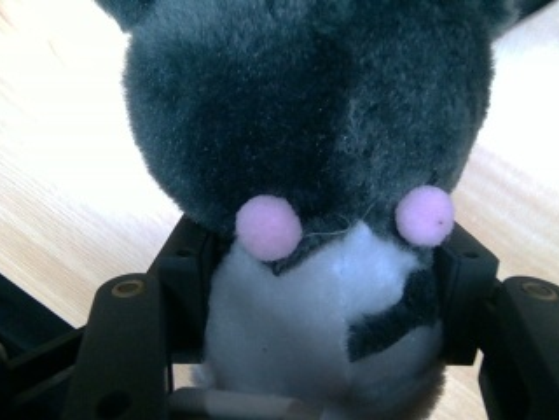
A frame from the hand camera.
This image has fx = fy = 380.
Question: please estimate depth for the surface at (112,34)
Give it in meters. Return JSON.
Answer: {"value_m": 0.206}

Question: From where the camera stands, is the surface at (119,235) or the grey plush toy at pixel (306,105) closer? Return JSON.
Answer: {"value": "grey plush toy at pixel (306,105)"}

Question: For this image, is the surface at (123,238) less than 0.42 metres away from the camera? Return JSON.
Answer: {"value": true}

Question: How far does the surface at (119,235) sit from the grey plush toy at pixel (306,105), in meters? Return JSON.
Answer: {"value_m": 0.193}

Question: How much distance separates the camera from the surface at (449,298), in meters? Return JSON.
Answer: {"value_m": 0.075}

